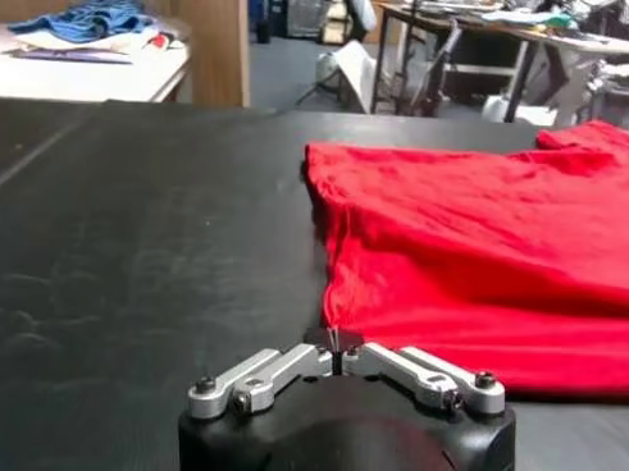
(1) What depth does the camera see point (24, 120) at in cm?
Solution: 48cm
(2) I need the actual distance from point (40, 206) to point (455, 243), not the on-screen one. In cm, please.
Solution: 32cm
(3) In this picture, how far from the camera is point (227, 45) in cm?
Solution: 95cm
